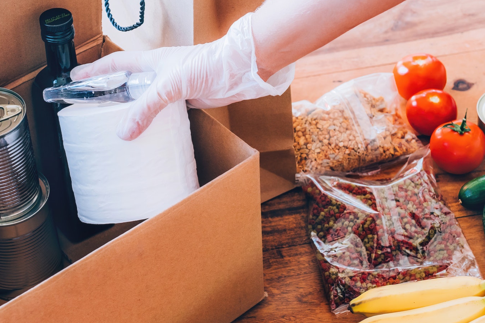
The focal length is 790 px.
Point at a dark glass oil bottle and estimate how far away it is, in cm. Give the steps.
Location: (49, 122)
Edge pixels: (51, 8), (71, 240)
Size in pixels = √((71 - 51)² + (240 - 8)²) = 233 px
Actual size ≈ 23.8 cm
Distance = focal length × actual size / size in pixels = 790 × 23.8 / 233 = 80.7 cm
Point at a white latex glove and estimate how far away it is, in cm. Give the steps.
Location: (191, 76)
Edge pixels: (73, 80), (292, 65)
Size in pixels = √((292 - 73)² + (80 - 65)²) = 220 px
Actual size ≈ 21.0 cm
Distance = focal length × actual size / size in pixels = 790 × 21.0 / 220 = 75.4 cm
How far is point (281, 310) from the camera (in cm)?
83.7
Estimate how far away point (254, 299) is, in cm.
83.2
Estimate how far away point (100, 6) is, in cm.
81.1
